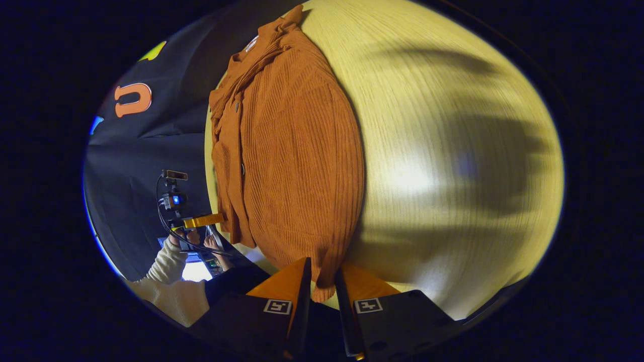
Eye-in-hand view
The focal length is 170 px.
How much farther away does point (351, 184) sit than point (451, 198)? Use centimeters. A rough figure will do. 4 centimetres.
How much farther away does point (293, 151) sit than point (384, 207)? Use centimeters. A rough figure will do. 4 centimetres.
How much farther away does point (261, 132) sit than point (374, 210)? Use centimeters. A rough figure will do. 7 centimetres.
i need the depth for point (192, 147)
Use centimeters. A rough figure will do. 80 centimetres.
